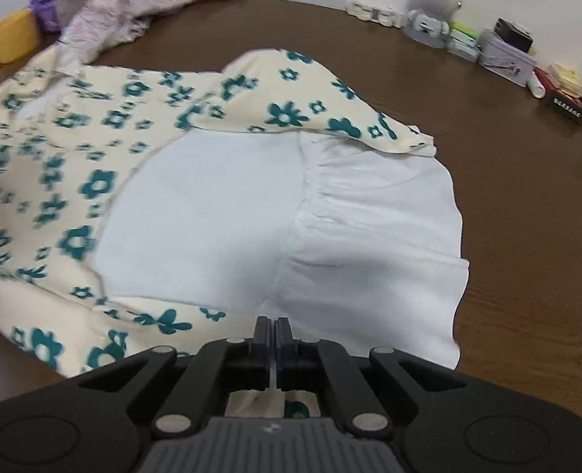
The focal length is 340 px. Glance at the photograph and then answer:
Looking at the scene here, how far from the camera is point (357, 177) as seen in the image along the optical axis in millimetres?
254

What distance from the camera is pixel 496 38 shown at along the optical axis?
1.351 ft

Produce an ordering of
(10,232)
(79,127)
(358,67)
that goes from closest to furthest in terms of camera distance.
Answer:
(10,232) → (79,127) → (358,67)

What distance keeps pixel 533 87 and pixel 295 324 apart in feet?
1.892

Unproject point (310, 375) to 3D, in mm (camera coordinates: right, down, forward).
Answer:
(6, 40, 92)

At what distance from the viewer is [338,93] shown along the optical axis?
0.857 feet

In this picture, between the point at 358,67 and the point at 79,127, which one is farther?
the point at 358,67

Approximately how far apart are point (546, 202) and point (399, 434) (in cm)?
34.9

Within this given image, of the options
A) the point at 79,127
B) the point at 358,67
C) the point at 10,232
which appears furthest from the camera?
the point at 358,67

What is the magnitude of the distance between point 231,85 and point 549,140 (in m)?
0.429

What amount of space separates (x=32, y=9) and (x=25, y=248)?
0.552 meters

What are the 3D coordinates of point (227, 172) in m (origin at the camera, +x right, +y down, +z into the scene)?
(-0.048, -0.048, 0.249)

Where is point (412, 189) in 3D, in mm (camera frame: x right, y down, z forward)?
(94, -37, 247)

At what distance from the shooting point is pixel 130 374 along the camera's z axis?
7.5 centimetres

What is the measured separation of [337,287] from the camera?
200mm

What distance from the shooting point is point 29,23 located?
36.5cm

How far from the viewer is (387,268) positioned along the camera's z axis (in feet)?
0.679

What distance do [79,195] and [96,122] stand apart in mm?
94

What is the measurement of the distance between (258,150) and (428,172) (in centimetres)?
14.3

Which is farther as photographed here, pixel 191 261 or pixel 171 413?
pixel 191 261

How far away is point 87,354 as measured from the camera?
0.160 meters

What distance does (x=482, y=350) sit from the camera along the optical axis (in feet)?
0.628
